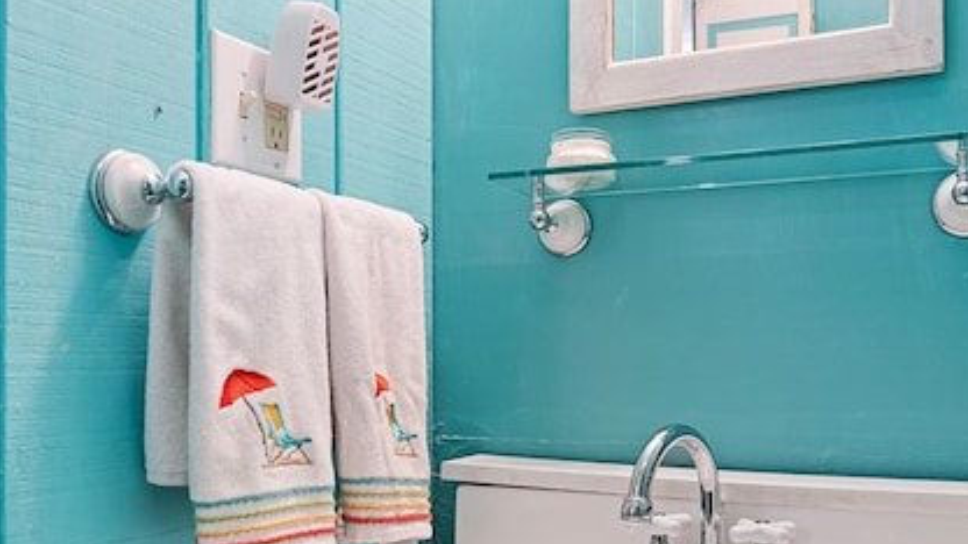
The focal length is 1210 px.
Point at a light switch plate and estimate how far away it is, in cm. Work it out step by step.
Pixel: (247, 112)
Endpoints: (212, 29), (273, 177)
Size in the image = sqrt((273 - 212)**2 + (177 - 29)**2) = 160 px
True size ~ 13.8 cm
Depth = focal length * true size / size in the image = 1210 * 13.8 / 160 = 104.4 cm
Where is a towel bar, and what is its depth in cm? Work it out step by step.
Pixel: (145, 189)
Endpoints: (91, 184), (424, 222)
Size in the image = sqrt((424 - 91)**2 + (222 - 184)**2) = 335 px
True size ~ 25.8 cm
Depth = focal length * true size / size in the image = 1210 * 25.8 / 335 = 93.2 cm
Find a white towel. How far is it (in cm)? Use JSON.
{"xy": [243, 373], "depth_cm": 93.9}
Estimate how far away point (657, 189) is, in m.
1.229
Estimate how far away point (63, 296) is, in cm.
90.0
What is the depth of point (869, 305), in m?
1.140
